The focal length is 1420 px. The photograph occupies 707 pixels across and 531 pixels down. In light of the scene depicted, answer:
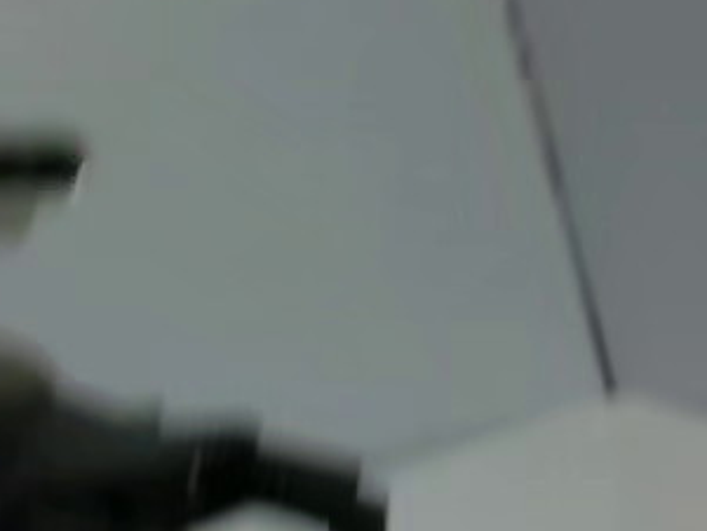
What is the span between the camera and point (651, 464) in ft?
2.666

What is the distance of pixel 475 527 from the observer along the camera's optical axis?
779 mm

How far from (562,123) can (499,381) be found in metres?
0.175

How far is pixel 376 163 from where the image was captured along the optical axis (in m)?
0.903

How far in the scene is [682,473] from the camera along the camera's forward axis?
788mm

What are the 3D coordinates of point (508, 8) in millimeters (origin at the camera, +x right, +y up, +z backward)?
(101, 167, -921)

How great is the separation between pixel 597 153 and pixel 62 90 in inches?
13.05

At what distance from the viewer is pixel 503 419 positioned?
3.111 ft

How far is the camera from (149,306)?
0.870m

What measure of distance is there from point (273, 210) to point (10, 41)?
0.190 m

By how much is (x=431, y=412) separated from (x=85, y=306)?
0.775ft

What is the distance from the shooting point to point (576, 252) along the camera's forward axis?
37.24 inches

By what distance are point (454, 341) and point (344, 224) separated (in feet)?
0.357

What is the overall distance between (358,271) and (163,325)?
0.129 meters

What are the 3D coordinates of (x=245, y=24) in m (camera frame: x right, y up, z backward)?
(-0.067, 0.149, -0.869)

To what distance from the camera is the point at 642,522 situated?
2.392 ft

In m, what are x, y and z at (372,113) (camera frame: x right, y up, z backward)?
(0.012, 0.096, -0.899)

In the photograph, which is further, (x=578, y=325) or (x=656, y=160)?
(x=578, y=325)

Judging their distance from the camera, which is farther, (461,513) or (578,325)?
(578,325)

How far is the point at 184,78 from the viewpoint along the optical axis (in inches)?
33.88
